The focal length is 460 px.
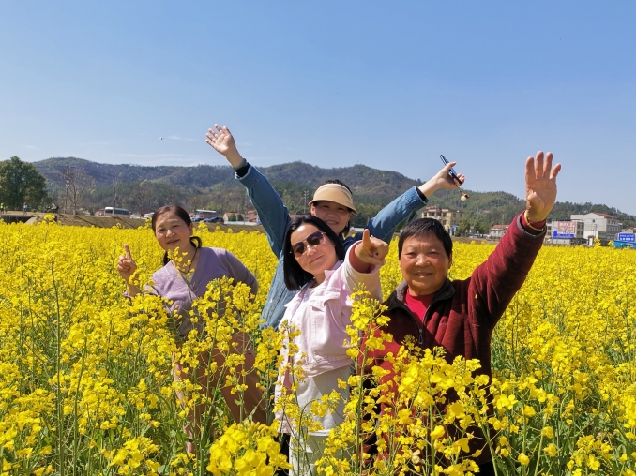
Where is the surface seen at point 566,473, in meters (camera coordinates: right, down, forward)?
(1.26, 1.20, 2.25)

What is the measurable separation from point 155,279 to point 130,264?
205 millimetres

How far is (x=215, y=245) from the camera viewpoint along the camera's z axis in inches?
457

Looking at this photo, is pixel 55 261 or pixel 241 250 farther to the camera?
pixel 241 250

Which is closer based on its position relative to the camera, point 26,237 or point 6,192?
point 26,237

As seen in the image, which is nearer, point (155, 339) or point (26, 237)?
point (155, 339)

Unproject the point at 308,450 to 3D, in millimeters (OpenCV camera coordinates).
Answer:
(-43, 934, 1985)

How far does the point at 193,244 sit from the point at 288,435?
1.50 m

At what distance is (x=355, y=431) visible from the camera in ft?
4.89

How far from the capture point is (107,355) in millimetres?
2601

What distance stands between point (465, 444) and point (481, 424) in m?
0.25

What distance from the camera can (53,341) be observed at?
307 cm

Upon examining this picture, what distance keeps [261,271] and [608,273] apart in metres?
5.32

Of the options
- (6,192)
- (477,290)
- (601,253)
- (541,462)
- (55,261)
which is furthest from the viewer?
(6,192)

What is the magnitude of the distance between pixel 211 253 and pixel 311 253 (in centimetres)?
108

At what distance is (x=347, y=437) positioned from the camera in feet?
4.81

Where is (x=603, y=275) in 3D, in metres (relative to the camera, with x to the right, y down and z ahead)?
(4.25, 0.55, 6.68)

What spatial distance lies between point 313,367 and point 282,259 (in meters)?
0.83

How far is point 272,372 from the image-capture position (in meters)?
2.03

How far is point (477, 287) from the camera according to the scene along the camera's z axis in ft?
6.57

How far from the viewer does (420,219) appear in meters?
2.23

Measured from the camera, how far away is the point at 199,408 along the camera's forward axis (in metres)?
2.95

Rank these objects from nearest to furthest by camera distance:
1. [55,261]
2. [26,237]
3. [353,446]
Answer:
[353,446], [55,261], [26,237]
